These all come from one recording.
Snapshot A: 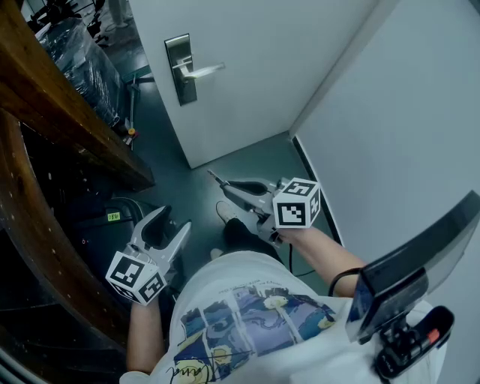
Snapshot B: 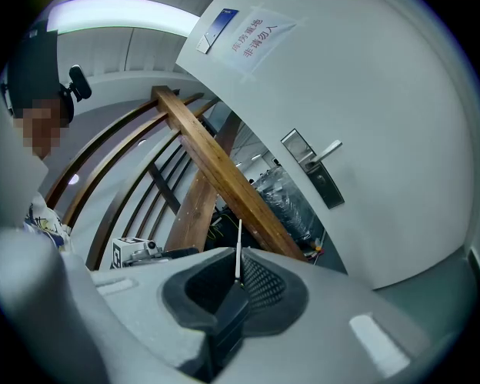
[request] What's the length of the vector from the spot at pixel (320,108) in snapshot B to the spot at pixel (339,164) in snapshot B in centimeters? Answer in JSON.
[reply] {"estimate_cm": 20.2}
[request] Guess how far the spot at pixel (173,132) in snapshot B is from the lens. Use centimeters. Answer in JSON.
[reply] {"estimate_cm": 67.9}
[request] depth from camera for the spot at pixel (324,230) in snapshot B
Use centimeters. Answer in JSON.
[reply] {"estimate_cm": 124.9}
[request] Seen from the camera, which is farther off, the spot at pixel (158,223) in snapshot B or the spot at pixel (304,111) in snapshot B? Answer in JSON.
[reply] {"estimate": "spot at pixel (158,223) in snapshot B"}
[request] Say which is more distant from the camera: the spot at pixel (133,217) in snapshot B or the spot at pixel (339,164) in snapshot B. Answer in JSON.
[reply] {"estimate": "spot at pixel (133,217) in snapshot B"}
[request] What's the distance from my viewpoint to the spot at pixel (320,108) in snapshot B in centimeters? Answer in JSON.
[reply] {"estimate_cm": 28.4}
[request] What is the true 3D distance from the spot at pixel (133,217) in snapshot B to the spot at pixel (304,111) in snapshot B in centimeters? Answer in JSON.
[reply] {"estimate_cm": 225.3}
